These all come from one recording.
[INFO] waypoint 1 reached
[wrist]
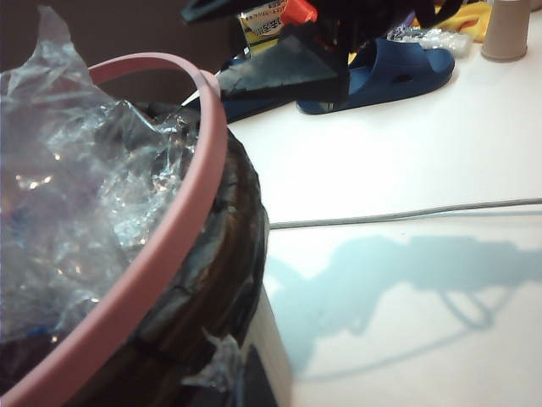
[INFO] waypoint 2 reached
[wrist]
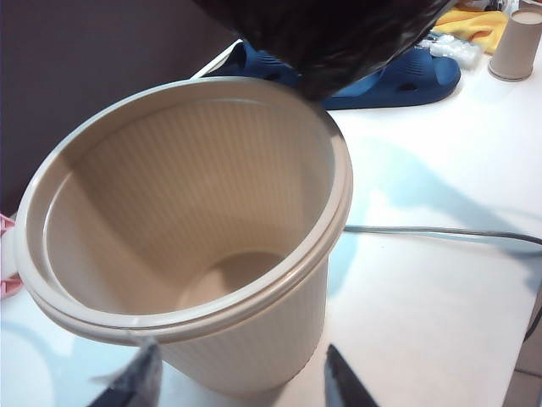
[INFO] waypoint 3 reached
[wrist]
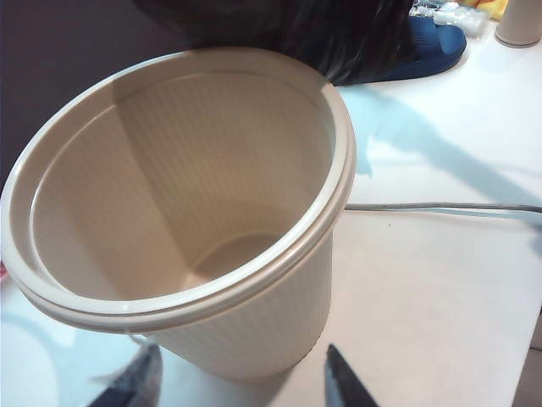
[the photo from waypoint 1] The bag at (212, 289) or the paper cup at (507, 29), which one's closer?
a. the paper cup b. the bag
b. the bag
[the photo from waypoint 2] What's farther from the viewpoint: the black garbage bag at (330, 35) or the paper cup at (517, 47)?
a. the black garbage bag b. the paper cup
b. the paper cup
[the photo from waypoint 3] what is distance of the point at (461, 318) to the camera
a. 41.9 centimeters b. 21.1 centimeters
a. 41.9 centimeters
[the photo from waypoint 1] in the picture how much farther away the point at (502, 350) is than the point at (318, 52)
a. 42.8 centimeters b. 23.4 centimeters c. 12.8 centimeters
c. 12.8 centimeters
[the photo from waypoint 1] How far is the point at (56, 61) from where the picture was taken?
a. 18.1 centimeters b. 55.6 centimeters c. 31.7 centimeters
a. 18.1 centimeters
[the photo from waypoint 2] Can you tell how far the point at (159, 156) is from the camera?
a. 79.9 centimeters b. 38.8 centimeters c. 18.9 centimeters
b. 38.8 centimeters
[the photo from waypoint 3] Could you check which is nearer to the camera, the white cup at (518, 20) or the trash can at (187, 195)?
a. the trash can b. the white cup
a. the trash can
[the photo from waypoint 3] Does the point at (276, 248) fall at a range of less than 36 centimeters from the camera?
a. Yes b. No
a. Yes
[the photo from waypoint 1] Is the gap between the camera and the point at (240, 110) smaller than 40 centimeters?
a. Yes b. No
b. No
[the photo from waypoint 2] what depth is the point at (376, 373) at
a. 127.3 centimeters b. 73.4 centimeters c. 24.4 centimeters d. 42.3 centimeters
d. 42.3 centimeters
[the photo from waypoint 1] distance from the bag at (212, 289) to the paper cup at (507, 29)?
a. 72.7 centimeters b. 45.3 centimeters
a. 72.7 centimeters
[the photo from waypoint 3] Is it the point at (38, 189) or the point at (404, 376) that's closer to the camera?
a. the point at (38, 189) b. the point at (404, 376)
a. the point at (38, 189)
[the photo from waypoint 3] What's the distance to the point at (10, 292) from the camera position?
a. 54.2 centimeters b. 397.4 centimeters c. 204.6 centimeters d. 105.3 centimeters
a. 54.2 centimeters
